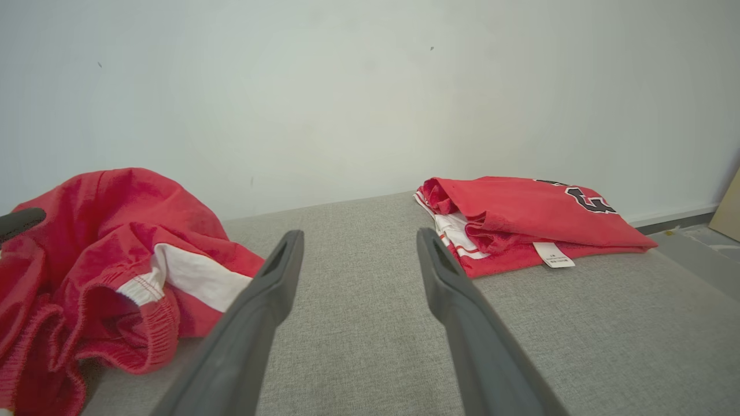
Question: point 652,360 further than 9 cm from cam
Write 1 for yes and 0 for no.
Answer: 1

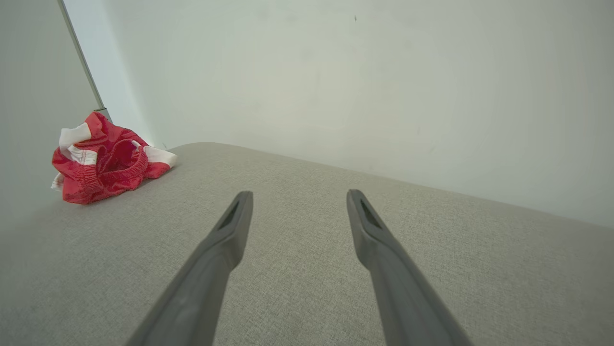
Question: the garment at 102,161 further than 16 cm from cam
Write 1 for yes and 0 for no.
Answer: 1

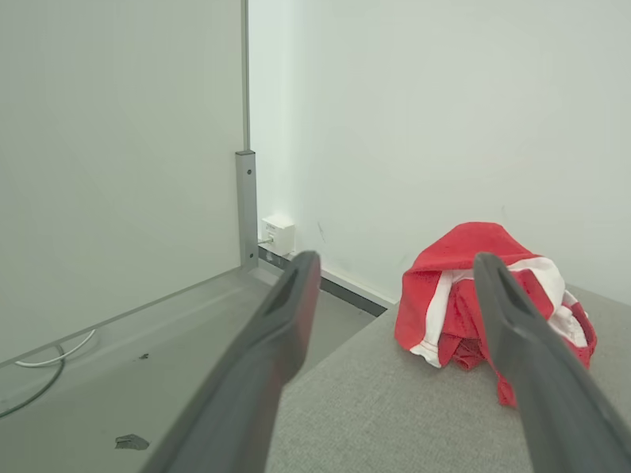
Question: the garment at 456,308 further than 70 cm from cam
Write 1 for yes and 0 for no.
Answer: 0

